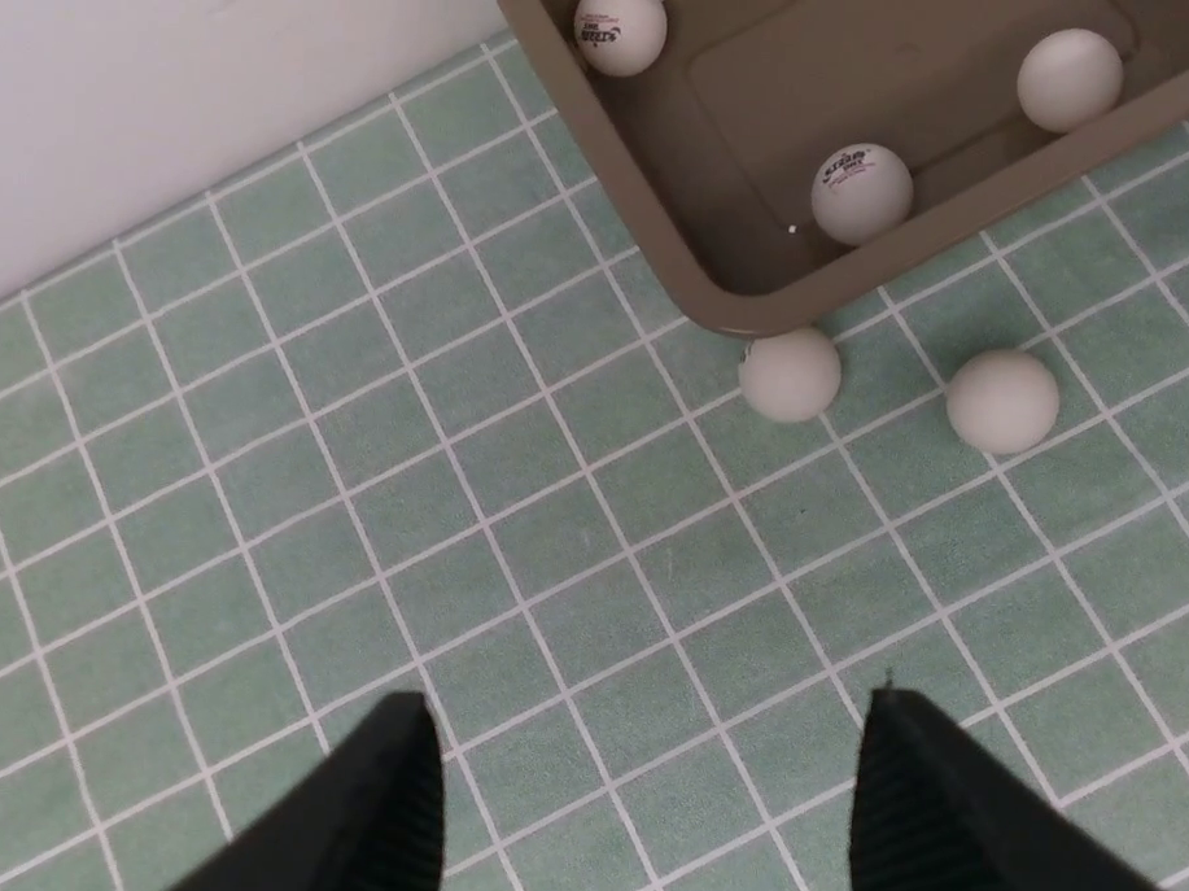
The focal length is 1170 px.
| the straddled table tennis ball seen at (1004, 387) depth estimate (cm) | 43 |
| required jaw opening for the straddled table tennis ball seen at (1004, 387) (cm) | 4 |
